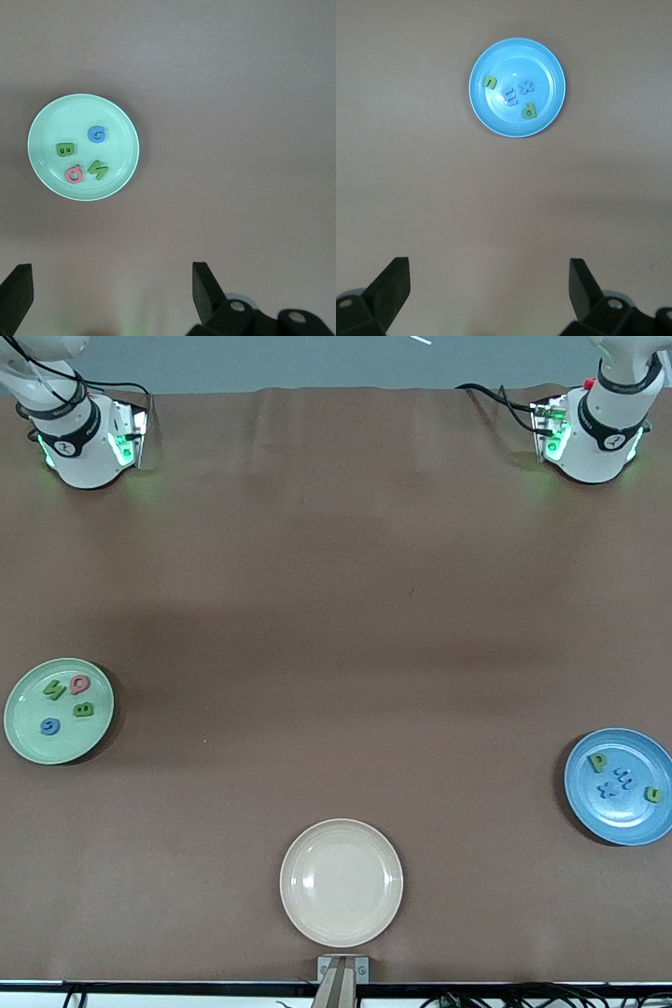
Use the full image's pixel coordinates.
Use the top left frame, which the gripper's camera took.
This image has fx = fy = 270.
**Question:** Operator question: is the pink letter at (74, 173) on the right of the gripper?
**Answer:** No.

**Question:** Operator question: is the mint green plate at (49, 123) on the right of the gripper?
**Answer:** No.

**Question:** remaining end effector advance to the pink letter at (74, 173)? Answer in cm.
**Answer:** About 35.8 cm.

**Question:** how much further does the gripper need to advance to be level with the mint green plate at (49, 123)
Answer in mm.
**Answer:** Close to 337 mm.

